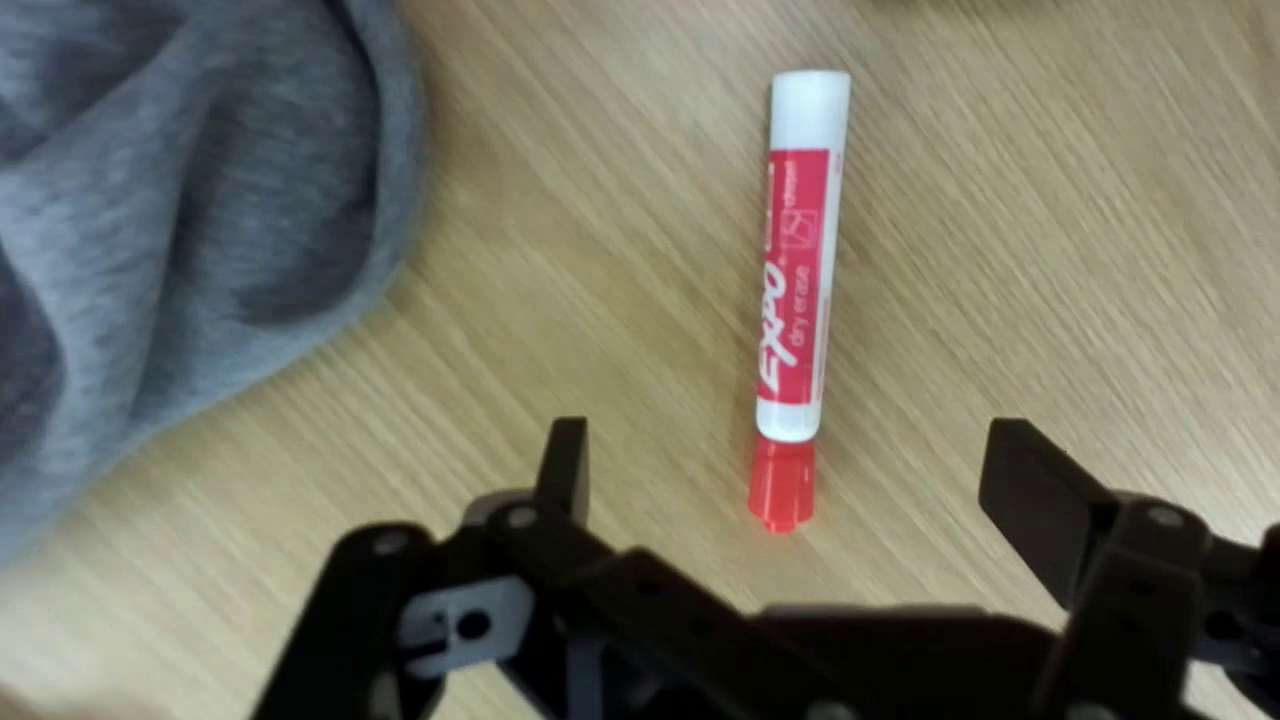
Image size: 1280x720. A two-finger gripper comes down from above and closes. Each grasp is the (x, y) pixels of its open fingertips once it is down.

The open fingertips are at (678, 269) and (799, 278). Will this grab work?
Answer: No

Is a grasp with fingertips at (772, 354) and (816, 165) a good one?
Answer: No

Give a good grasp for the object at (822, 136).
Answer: [[715, 314], [865, 317]]

